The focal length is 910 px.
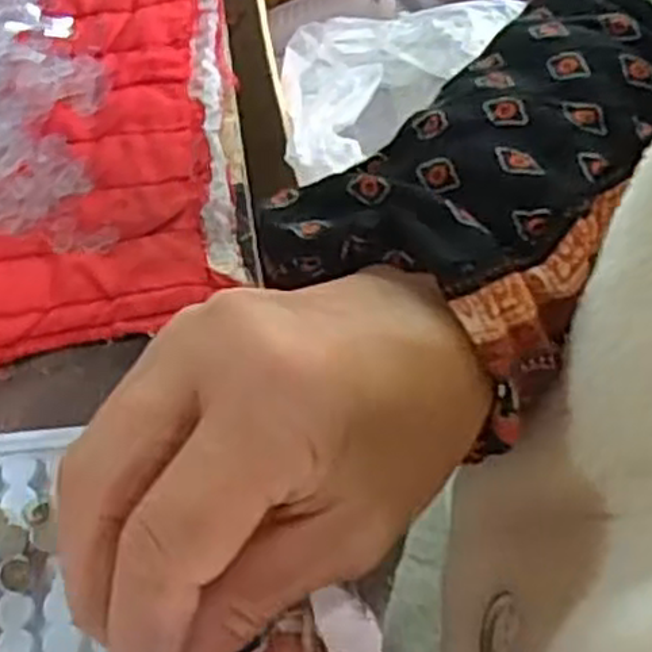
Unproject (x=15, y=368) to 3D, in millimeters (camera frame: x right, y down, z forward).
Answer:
(-125, 17, 363)

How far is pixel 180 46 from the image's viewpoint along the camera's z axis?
437 mm

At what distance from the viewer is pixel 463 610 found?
321 millimetres

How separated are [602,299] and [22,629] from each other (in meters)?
0.213

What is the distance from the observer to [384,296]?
24.6cm

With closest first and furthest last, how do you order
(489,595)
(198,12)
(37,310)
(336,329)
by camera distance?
(336,329) → (489,595) → (37,310) → (198,12)

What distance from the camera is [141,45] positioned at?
43.4 centimetres

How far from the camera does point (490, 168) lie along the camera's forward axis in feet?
0.890

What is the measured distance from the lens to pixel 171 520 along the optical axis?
19.6cm

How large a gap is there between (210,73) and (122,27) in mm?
53

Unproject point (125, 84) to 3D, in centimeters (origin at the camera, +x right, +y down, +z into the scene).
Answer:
(-9.6, -11.5, 42.0)

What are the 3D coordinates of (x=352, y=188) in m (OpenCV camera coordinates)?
(0.008, -0.042, 0.280)

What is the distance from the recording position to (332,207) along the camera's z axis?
0.280m

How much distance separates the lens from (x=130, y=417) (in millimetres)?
209

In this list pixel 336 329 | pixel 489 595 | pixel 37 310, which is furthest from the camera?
pixel 37 310

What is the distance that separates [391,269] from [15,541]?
16.3 cm

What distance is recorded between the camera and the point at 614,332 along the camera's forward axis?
0.247 m

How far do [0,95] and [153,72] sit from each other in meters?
0.075

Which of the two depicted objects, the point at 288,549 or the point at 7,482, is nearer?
the point at 288,549

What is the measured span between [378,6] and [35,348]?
0.631 metres

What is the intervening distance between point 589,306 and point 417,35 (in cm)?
58.1

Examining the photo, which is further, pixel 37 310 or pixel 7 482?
pixel 37 310
